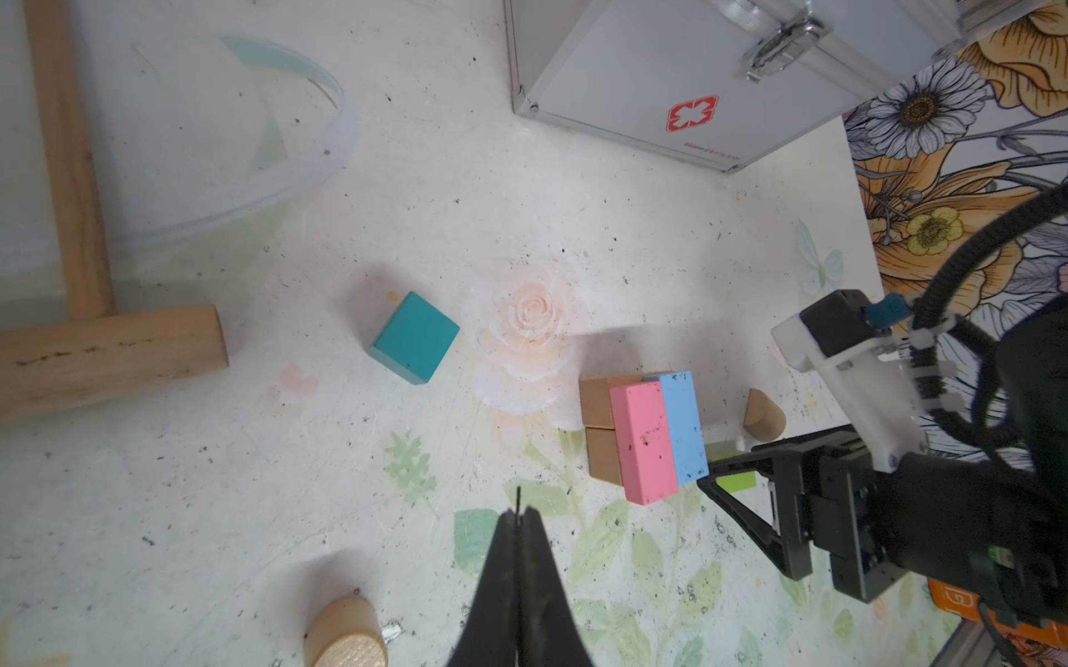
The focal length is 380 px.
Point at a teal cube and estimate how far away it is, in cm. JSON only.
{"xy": [409, 348], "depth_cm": 17.3}
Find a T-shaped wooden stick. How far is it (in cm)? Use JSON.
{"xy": [109, 355], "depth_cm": 12.9}
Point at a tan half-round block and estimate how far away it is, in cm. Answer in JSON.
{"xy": [342, 642], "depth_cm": 14.3}
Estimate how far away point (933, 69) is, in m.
0.53
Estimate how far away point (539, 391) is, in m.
0.23
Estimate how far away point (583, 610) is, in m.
0.23
